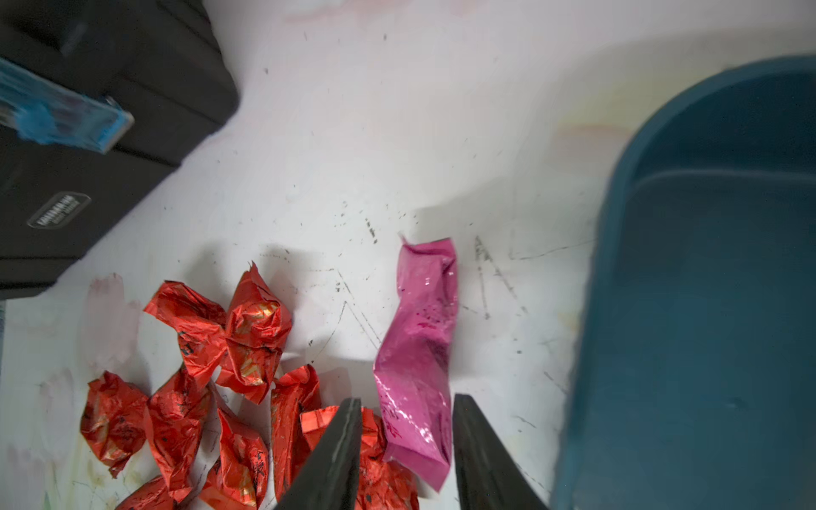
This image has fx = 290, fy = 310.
The red tea bag near x=111, y=426 lies ahead of the gripper tips, along the gripper axis, by 4 in.
In the left-right direction, the red tea bag near x=111, y=426 is displaced from the claw by 11 in to the left.
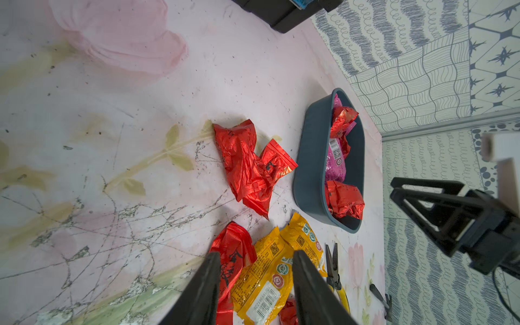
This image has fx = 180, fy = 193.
The red tea bag near x=231, y=244 lies ahead of the gripper tips, along the gripper axis, by 3 in.
In the left-right direction, the dark blue-grey rounded plastic tub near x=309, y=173 is displaced from the claw by 3 in to the right.
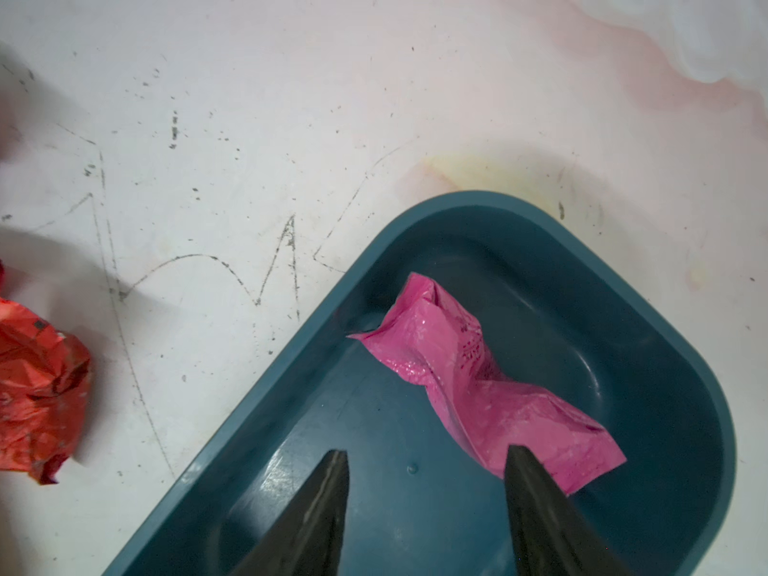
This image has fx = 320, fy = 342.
The pink tea bag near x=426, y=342 lies ahead of the gripper tips, along the gripper axis, by 2 in.
